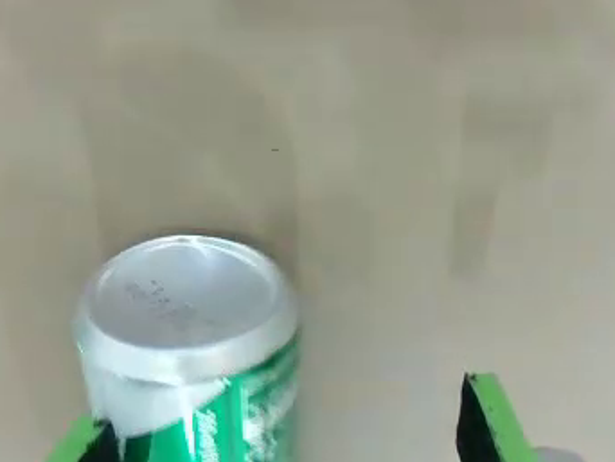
Q: Between the can at (202, 398) and the surface at (53, 362), which is at greater depth?
A. the surface at (53, 362)
B. the can at (202, 398)
A: A.
Q: Between the surface at (258, 435) and the surface at (425, 396), which is at greater depth?
A. the surface at (425, 396)
B. the surface at (258, 435)
A: A.
Q: Between the surface at (148, 373) and the surface at (13, 135), which is at greater depth?
A. the surface at (148, 373)
B. the surface at (13, 135)
A: B.
Q: The surface at (601, 67) — depth?
A. 6.8 centimeters
B. 13.7 centimeters
A: B.
Q: Work out how far the surface at (259, 76) is from the camera's viewpoint.
A. 14.5 centimeters
B. 7.1 centimeters
A: A.
